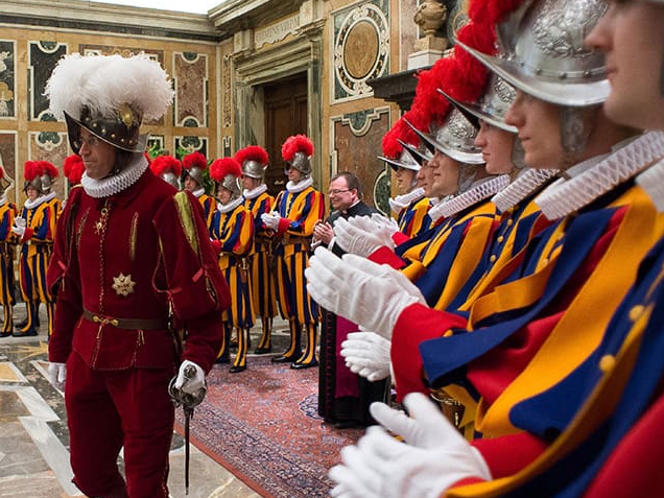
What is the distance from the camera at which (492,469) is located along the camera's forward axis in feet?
3.62

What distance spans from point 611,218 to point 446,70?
1.52m

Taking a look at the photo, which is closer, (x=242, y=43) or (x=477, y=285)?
(x=477, y=285)

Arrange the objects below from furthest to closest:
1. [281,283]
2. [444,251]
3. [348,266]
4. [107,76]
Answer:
[281,283]
[107,76]
[444,251]
[348,266]

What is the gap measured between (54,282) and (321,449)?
7.64 feet

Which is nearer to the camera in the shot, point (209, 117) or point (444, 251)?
point (444, 251)

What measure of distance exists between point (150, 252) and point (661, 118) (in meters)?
2.15

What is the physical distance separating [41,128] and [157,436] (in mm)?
10432

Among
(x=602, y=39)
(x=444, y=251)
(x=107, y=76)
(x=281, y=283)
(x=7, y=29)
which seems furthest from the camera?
(x=7, y=29)

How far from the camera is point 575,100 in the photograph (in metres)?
1.46

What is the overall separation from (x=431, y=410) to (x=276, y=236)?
6659 mm

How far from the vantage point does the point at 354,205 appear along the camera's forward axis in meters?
6.05

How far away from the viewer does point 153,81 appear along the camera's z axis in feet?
9.66

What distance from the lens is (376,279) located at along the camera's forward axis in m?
1.80

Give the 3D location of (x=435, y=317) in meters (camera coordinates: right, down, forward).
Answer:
(0.24, 0.16, 1.68)

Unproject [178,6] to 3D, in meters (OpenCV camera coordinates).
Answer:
(-2.80, -4.41, 13.00)

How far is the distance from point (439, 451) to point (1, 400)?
5.59 m

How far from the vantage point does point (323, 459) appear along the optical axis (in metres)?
4.50

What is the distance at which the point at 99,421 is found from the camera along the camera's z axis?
2843 millimetres

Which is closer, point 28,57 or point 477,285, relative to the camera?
point 477,285

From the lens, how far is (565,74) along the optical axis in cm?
156

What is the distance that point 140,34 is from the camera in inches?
493

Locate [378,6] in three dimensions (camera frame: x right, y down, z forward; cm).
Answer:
(57, -302, 914)
